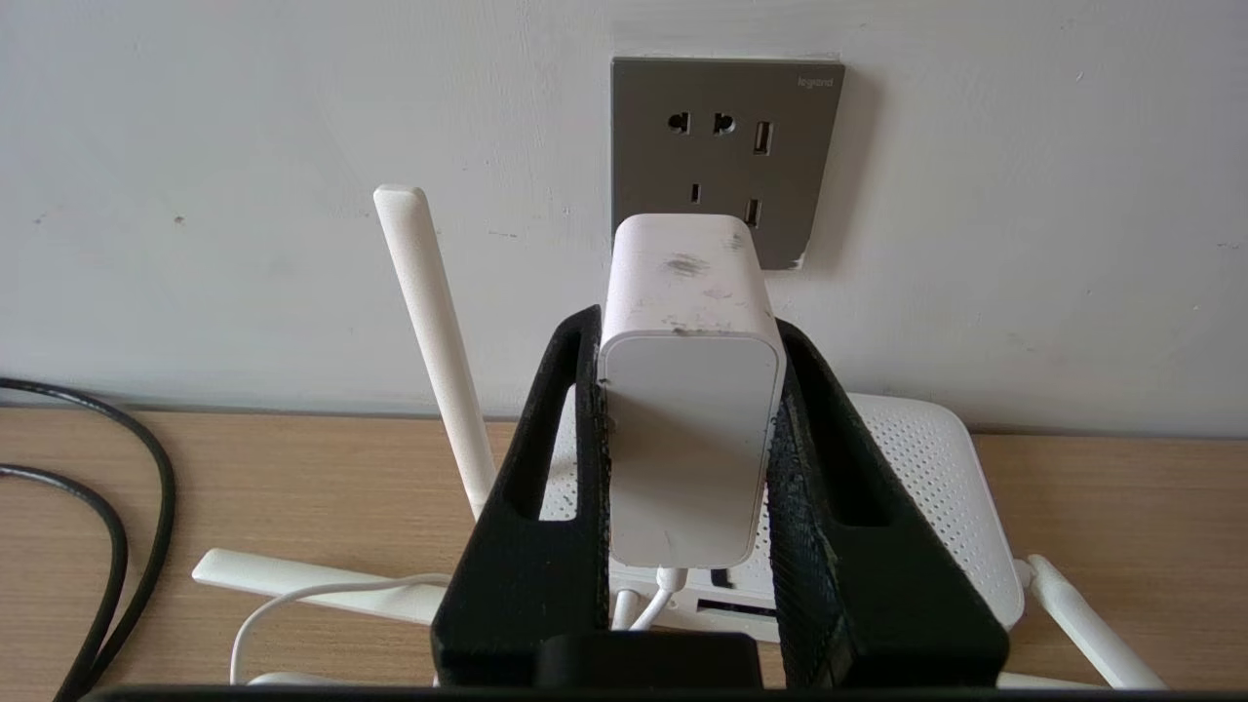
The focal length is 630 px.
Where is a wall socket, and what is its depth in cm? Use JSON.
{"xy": [727, 147], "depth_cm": 24.1}
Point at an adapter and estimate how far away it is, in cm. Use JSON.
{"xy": [689, 391], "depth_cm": 10.4}
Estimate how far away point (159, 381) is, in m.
0.35
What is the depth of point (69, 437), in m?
0.34
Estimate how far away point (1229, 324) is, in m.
0.30
